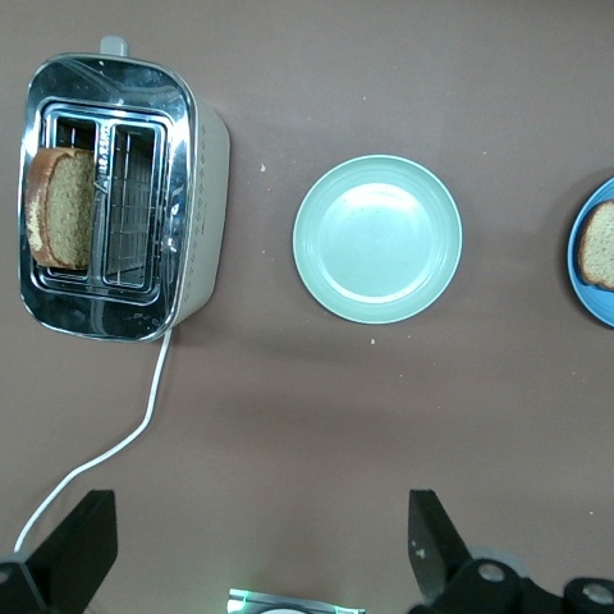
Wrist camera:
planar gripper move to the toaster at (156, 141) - left 0.109 meters, then up 0.185 meters
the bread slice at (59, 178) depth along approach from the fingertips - 0.257 meters
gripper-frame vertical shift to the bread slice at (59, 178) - up 0.151 meters
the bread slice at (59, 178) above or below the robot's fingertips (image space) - above
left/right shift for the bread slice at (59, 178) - left 0.186 meters
